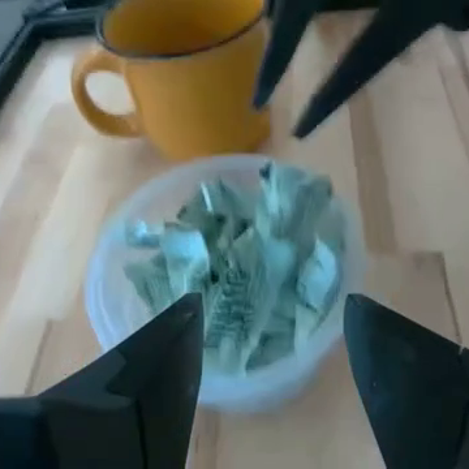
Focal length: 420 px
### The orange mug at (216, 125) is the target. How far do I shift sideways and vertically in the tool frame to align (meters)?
left 0.024 m, then up 0.030 m

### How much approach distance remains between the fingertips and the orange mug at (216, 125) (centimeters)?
~18.9 cm

